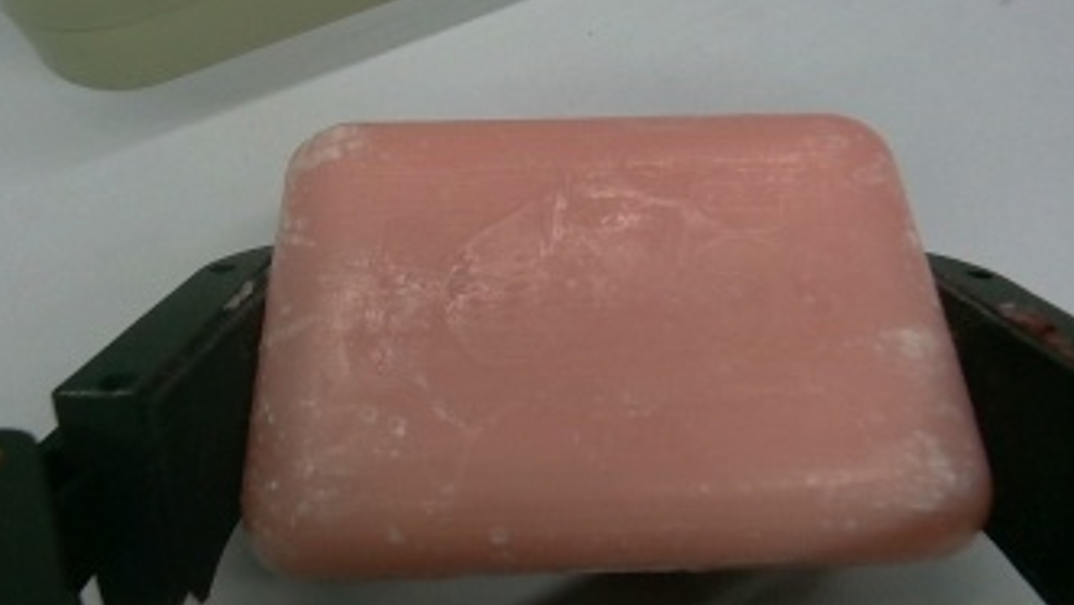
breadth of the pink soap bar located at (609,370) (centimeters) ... 5
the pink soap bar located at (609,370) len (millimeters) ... 69
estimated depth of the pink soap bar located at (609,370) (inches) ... 3
